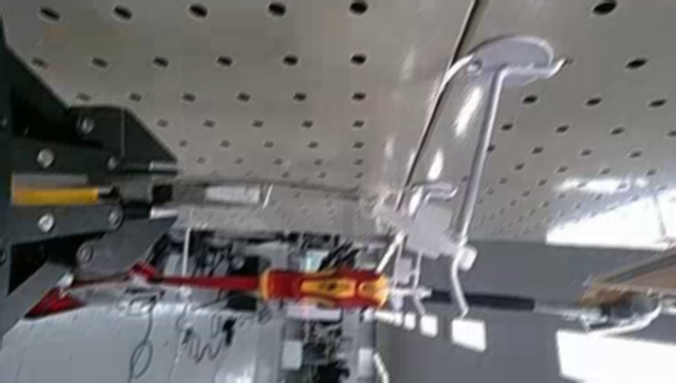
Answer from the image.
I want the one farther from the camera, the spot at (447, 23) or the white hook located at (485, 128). white hook located at (485, 128)
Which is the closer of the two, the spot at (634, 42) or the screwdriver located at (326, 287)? spot at (634, 42)
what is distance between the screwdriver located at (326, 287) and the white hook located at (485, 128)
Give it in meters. 0.184
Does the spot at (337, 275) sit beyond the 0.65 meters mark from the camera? No
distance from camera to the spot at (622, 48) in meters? 0.147
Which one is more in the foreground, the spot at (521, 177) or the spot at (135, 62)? spot at (135, 62)
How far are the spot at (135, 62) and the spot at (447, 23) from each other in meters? 0.135
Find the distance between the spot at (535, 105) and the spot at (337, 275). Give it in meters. 0.188
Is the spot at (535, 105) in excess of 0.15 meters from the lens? Yes
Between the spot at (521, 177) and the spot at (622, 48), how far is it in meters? 0.153
